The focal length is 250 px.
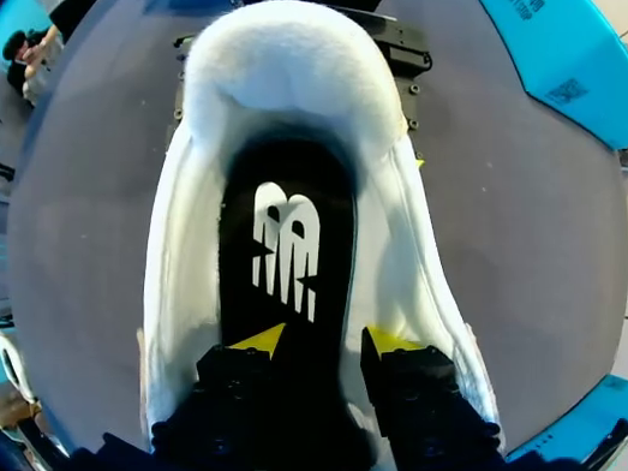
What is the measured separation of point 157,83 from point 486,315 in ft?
1.043

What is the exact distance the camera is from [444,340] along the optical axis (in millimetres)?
77

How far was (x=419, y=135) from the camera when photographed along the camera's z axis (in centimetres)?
15.5

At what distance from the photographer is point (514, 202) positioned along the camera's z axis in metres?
0.155

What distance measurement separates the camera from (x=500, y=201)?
0.154m

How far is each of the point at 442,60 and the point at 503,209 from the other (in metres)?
0.138

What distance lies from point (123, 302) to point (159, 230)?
0.436 ft

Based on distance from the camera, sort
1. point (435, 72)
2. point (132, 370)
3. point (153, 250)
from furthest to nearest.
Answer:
1. point (435, 72)
2. point (132, 370)
3. point (153, 250)

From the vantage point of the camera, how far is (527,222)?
154 mm

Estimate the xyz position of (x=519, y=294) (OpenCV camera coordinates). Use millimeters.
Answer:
(165, 49, 151)

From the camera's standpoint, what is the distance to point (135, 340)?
141 millimetres

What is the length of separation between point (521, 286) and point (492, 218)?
2.58 inches

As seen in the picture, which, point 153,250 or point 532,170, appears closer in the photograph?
point 153,250

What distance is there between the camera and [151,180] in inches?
5.83

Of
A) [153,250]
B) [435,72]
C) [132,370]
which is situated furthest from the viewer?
[435,72]

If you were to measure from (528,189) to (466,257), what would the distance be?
97mm

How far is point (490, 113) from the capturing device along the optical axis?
159 millimetres

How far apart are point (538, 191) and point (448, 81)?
4.98 inches

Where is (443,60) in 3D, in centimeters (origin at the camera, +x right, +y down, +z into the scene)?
(11.1, -15.3, 16.0)

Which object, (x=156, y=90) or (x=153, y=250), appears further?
(x=156, y=90)

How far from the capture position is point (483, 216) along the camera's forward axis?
0.502 feet

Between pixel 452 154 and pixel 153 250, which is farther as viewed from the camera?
pixel 452 154

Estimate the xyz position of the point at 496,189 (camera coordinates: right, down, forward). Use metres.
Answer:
(0.139, -0.035, 0.155)
